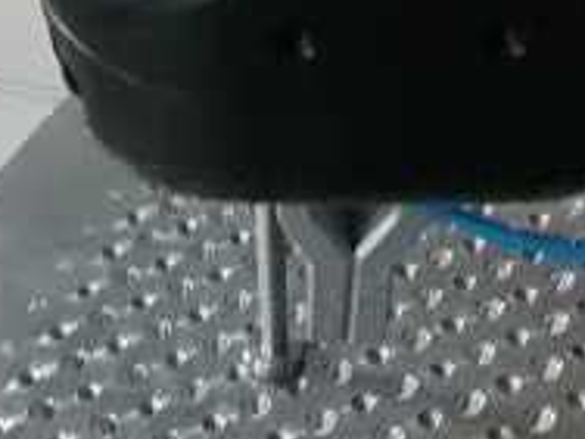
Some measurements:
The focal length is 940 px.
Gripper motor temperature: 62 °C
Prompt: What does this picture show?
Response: A large dark rounded object hangs over a grey metallic surface covered in rows of small holes or bumps, with a slim metal post, a grey forked piece and a blue cable or tube beneath it.

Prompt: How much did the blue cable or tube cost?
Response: I can't tell its price from the photo.

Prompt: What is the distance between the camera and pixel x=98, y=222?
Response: Along the camera's viewing axis, pixel x=98, y=222 is 34.1 centimeters out.

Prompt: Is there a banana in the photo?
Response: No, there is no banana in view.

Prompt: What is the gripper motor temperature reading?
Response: The gripper motor temperature reads 62 °C.

